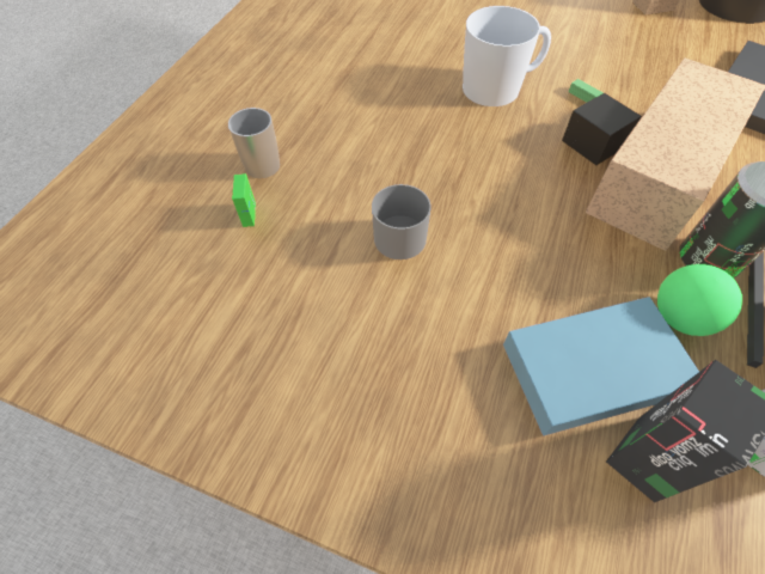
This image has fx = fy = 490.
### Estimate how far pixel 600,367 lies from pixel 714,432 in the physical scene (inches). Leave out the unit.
5

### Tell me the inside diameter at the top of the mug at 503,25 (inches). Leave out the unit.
4

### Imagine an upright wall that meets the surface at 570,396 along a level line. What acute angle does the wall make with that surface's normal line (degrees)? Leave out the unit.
0

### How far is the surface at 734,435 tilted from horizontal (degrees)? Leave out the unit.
0

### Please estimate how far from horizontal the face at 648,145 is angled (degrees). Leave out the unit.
0

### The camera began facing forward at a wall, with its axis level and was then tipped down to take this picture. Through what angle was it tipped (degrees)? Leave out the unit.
57

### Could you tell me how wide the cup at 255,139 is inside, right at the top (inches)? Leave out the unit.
2

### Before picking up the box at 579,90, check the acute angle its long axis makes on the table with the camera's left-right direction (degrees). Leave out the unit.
49

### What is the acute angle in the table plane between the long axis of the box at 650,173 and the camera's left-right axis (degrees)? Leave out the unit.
53

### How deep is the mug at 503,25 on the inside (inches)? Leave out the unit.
4

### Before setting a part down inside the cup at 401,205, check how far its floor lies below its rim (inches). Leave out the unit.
2

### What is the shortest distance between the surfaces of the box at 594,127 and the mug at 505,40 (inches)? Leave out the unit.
4

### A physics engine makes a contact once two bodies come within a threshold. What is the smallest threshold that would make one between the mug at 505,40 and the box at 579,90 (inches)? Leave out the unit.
2

